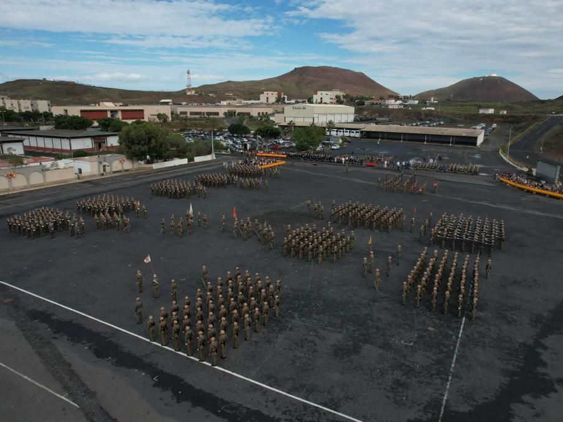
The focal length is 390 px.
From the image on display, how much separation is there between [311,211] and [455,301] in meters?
14.7

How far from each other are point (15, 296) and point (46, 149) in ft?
175

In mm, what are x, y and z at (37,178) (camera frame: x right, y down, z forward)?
(-23443, -3091, 38470)

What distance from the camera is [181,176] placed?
4406cm

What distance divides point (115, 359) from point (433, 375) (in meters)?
9.88

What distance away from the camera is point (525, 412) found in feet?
33.8

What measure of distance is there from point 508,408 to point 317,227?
54.4ft

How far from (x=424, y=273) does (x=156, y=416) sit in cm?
1239

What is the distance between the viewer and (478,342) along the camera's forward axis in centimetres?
1340

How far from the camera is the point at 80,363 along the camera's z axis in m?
12.4

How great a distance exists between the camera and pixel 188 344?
12.6m

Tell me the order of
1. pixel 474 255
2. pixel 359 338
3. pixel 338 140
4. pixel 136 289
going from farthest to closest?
1. pixel 338 140
2. pixel 474 255
3. pixel 136 289
4. pixel 359 338

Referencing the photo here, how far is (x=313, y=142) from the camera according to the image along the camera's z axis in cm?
6044

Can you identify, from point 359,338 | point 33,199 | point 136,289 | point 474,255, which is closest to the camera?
point 359,338

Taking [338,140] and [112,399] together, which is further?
[338,140]

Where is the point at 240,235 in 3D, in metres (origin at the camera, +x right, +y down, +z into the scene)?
(-2.54, 1.53, 24.33)

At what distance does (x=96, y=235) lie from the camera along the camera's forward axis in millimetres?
24508

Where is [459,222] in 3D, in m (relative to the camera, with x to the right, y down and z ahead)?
(11.26, 0.74, 24.46)

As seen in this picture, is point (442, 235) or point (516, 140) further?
point (516, 140)

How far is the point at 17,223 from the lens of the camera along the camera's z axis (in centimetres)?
2455

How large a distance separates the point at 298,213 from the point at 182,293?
1384cm

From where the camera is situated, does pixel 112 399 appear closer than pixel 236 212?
Yes

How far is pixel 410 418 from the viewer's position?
10.1 m
